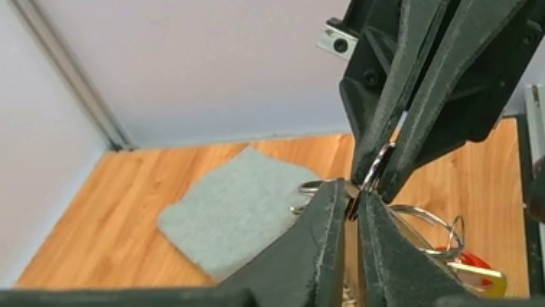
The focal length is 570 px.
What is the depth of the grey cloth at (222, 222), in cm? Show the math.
Physical span ~ 18.7 cm
Endpoints: (185, 254), (290, 164)
Apparent span = sqrt((290 - 185)**2 + (254 - 164)**2) = 138 px
Depth = focal length * physical span / apparent span = 570 * 18.7 / 138 = 77.2 cm
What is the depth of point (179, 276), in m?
0.731
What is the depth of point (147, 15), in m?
0.856
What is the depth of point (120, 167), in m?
0.950
